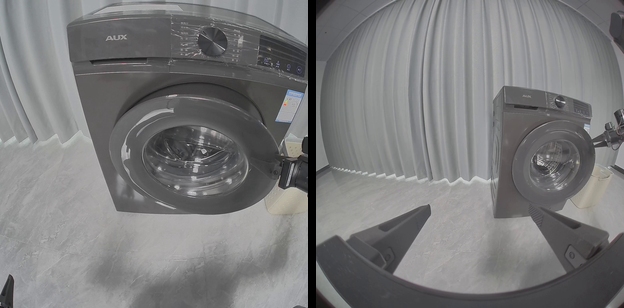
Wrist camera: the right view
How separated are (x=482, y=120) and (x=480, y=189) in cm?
68.9

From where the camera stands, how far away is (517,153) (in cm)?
47.1

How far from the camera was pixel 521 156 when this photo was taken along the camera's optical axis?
1.551 feet

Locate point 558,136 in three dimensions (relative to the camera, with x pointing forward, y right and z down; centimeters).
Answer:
(44.3, 47.3, -9.4)

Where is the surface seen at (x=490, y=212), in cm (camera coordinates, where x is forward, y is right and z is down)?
(74.8, 15.6, 46.7)

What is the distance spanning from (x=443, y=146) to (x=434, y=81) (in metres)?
0.663

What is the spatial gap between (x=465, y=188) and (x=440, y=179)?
1.117 ft

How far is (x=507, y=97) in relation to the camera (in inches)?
16.12

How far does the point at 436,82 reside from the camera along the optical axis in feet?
2.840

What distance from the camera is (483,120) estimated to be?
37.02 inches

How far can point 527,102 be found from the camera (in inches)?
15.82

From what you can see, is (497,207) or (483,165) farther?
(483,165)

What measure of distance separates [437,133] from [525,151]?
2.809ft

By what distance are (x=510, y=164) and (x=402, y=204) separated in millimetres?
996

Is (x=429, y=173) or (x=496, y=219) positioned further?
(x=429, y=173)

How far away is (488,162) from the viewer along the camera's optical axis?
1057mm

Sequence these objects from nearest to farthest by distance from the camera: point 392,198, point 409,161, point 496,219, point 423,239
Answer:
1. point 423,239
2. point 496,219
3. point 392,198
4. point 409,161

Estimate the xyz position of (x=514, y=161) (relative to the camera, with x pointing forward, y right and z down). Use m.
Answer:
(0.484, 0.219, 0.034)

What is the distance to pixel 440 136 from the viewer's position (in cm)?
104.9

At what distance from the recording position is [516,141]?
47.7cm

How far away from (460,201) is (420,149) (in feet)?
2.265

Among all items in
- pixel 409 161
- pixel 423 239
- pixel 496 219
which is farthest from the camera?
pixel 409 161
